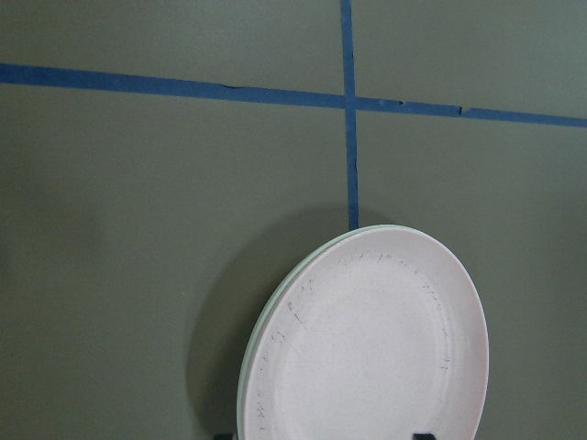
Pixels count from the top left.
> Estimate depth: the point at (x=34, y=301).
The point at (x=34, y=301) sits about 9.0 in away.
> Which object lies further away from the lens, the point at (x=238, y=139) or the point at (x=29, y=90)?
The point at (x=238, y=139) is deeper.
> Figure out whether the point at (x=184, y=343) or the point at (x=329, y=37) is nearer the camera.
The point at (x=184, y=343), it seems.
